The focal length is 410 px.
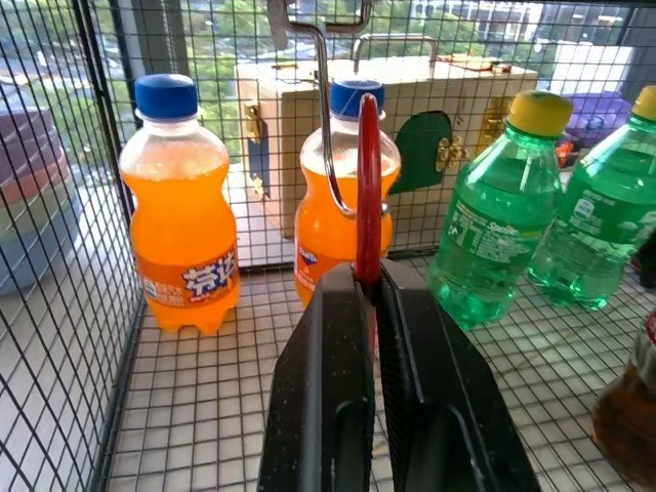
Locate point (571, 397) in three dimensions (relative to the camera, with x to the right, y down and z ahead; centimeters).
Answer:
(15.0, 9.3, 24.9)

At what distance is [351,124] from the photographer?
22.0cm

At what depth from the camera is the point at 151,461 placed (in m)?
0.203

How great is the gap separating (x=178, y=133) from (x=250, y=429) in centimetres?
16.4

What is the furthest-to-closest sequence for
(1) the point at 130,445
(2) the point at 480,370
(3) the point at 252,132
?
(3) the point at 252,132 → (1) the point at 130,445 → (2) the point at 480,370

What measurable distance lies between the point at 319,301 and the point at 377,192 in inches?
0.96

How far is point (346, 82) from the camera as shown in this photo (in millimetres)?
217

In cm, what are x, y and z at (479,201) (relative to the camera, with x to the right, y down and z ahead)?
(8.8, -2.7, 23.9)

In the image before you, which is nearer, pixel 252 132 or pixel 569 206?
pixel 569 206

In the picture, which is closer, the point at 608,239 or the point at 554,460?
the point at 554,460

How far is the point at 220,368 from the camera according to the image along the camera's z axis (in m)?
0.251

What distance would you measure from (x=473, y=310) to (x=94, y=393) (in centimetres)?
24.2

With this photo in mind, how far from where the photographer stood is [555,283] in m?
0.316

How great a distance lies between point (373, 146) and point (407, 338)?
3.7 cm

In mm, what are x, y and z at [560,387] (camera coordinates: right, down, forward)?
(146, 89, 255)

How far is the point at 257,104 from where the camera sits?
0.369 meters

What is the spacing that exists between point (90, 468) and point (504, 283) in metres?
0.251

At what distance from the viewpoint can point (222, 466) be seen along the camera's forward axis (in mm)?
203

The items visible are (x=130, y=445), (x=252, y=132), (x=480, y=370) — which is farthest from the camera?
(x=252, y=132)

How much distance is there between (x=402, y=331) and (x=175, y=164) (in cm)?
17.9

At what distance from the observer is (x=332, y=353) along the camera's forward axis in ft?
0.210

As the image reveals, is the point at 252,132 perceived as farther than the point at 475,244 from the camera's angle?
Yes

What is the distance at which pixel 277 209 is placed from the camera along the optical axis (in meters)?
0.386
